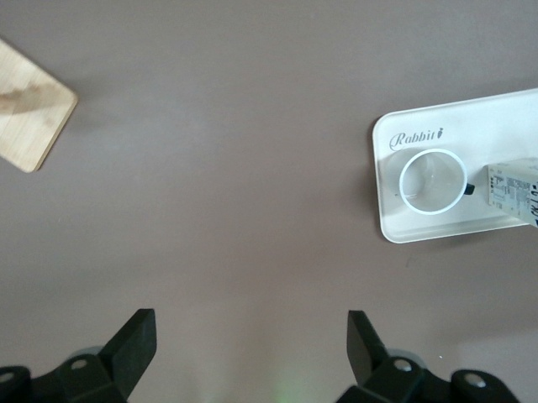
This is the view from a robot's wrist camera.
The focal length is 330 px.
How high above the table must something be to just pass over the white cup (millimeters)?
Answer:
87 millimetres
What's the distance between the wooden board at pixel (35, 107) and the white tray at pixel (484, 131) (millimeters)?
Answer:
728 millimetres
